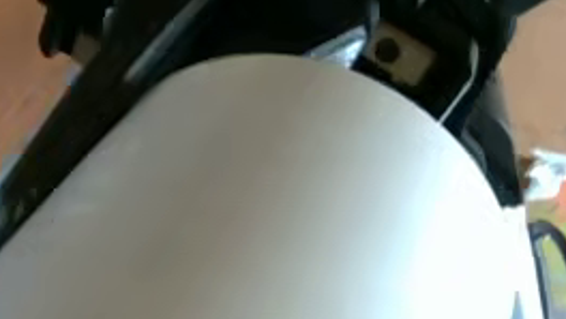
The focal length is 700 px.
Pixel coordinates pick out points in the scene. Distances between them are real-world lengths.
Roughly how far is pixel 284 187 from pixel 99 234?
2.2 cm

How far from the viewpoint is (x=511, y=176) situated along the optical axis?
254 millimetres

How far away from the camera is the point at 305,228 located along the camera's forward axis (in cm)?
7.8

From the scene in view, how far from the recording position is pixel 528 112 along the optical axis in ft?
3.114

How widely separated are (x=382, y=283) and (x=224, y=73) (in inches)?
1.50

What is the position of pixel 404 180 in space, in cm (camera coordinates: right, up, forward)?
(1.6, -0.3, 9.0)

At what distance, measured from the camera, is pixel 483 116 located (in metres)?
0.239

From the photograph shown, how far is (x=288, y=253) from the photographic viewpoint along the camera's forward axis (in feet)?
0.244

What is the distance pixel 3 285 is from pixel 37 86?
78.4 cm

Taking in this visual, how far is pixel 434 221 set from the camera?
9.0cm

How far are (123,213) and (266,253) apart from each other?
17 millimetres

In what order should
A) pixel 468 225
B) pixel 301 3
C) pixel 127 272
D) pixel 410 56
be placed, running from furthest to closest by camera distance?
pixel 410 56 → pixel 301 3 → pixel 468 225 → pixel 127 272

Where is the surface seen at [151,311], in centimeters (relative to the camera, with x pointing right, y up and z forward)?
(-1.2, -1.4, 6.6)

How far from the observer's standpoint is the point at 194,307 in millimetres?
67

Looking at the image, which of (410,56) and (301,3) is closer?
(301,3)

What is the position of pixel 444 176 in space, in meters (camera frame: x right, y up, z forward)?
(0.022, -0.002, 0.095)

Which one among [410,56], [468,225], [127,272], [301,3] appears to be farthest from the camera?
[410,56]

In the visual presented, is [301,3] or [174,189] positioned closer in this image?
[174,189]

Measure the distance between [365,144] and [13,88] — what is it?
27.89 inches

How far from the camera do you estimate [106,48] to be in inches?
4.61

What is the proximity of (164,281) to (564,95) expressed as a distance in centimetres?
96.0

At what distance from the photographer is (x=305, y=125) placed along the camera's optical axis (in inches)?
3.57

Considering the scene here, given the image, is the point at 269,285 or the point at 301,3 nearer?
the point at 269,285
